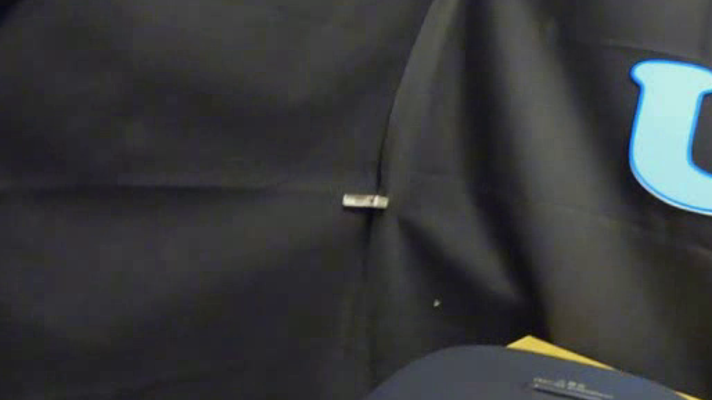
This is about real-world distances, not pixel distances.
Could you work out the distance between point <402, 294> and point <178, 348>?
Approximately 496 mm.
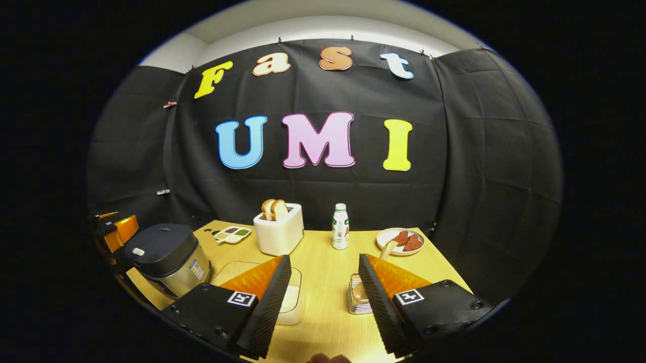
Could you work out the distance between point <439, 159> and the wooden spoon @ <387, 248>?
Approximately 777 mm.
